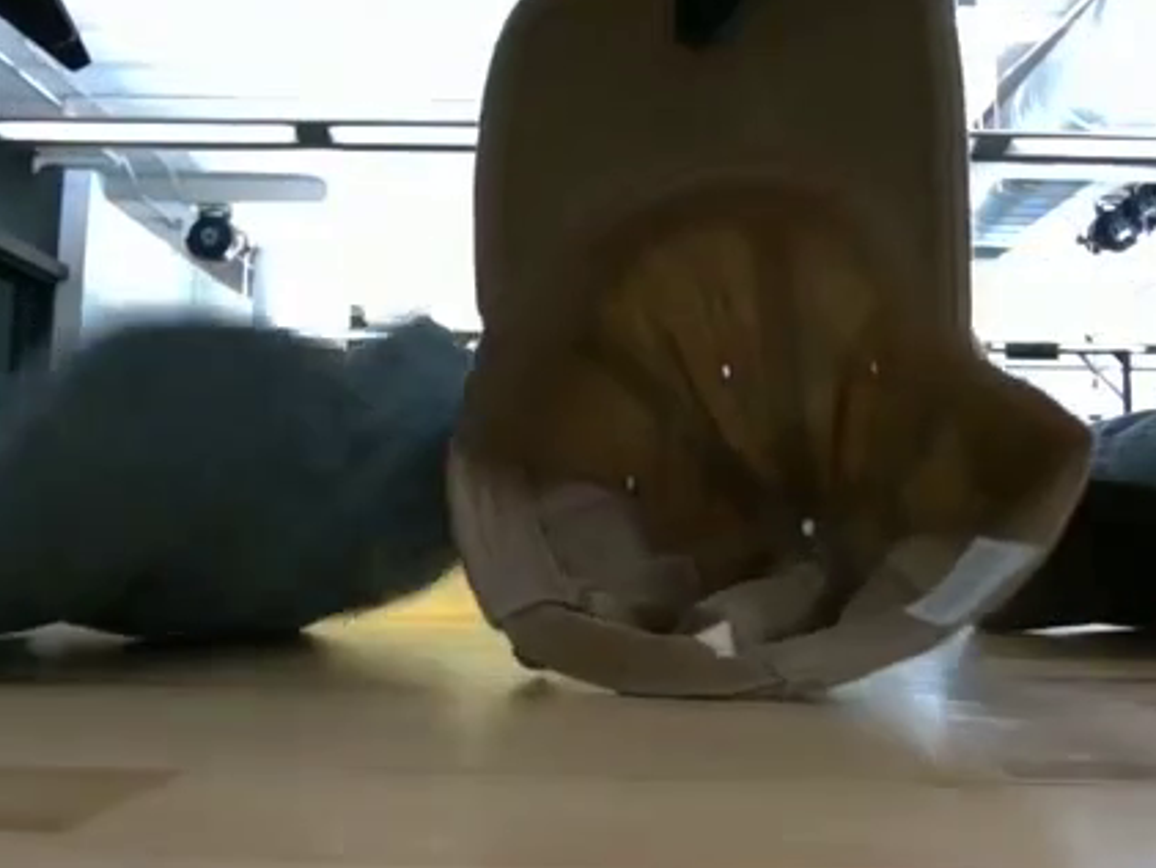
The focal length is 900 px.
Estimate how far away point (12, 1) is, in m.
0.363
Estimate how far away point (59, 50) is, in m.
0.430
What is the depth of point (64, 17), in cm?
37.4
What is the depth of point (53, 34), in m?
0.375
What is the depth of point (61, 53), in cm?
43.1
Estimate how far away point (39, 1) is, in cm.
36.7
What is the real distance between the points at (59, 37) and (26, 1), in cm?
1.6
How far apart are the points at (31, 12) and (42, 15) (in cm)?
0.4
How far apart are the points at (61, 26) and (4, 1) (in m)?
0.020
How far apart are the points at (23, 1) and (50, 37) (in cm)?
1.5
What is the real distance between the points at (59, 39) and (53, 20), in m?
0.007
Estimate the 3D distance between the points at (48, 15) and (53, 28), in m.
0.005
